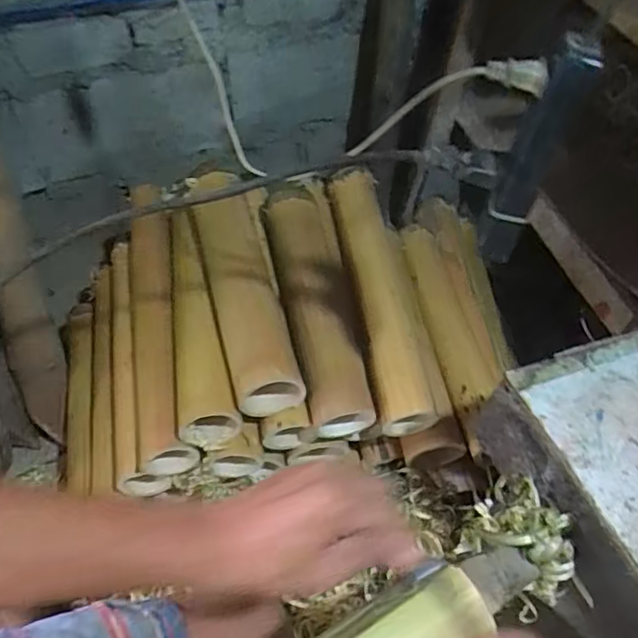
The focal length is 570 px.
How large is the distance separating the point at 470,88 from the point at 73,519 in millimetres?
971

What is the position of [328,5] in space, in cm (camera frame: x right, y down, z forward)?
(1.8, -57.2, 104.0)

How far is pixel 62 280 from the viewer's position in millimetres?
1004

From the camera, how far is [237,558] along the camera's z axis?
335mm

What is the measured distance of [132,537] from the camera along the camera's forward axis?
329 mm

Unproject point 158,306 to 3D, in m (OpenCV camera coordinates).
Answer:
(-0.207, -0.016, 0.733)

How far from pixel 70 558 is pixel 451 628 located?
8.75 inches

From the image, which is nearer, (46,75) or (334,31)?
(46,75)

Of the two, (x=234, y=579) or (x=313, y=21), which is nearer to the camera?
(x=234, y=579)

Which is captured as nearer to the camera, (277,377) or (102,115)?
(277,377)

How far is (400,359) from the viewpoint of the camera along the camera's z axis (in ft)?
2.180

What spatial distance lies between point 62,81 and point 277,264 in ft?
1.390

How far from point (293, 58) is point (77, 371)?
69.8cm

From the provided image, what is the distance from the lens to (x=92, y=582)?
1.052 feet

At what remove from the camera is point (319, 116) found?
3.971 feet

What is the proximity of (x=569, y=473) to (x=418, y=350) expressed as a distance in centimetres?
28.7

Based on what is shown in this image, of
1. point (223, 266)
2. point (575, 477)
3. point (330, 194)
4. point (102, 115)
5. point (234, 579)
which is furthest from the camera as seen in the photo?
point (102, 115)

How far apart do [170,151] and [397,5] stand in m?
0.482

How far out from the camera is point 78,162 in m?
1.009

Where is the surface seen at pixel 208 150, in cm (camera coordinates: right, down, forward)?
(-21.0, -31.9, 108.0)

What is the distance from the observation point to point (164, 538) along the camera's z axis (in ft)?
1.093

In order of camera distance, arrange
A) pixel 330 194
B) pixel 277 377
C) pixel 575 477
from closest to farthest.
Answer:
pixel 575 477 → pixel 277 377 → pixel 330 194

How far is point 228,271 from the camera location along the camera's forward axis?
670 mm
